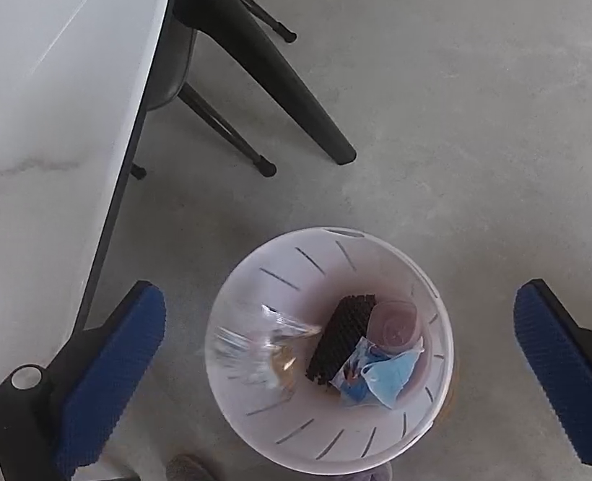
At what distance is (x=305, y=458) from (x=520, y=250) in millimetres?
678

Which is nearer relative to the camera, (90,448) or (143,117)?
(90,448)

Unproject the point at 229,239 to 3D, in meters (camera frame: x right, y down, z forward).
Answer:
(-0.167, -0.001, 1.124)

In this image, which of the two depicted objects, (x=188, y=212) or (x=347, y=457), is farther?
(x=188, y=212)

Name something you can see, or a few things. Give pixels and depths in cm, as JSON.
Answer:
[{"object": "pale grey floor", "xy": [520, 35], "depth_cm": 97.4}]

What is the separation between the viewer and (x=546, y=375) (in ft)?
0.293

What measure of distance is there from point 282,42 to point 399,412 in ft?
3.534

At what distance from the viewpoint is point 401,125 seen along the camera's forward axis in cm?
103.8

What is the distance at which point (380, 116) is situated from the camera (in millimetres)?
1062

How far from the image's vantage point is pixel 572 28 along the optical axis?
920 mm

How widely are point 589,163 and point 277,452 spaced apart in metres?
0.894

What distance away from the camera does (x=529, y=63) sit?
951 mm

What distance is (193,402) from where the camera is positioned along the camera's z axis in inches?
41.50

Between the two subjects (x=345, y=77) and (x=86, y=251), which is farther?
(x=345, y=77)

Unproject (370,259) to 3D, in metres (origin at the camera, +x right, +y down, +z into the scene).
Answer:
(0.083, 0.023, 0.503)

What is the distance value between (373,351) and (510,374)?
445mm

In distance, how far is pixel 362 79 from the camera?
110.5 centimetres

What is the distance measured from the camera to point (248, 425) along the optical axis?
45.3 centimetres
